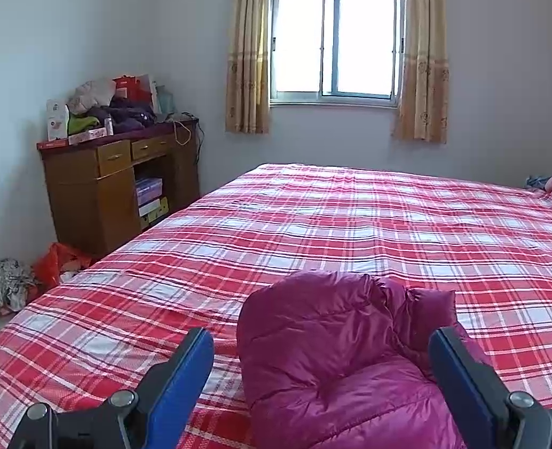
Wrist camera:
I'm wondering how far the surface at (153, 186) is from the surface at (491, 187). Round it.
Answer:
Just about 207 centimeters.
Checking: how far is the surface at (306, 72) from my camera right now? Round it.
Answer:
About 234 centimeters.
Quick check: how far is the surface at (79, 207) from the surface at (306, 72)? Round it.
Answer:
Roughly 185 centimeters.
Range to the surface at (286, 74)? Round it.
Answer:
I'd estimate 239 centimeters.
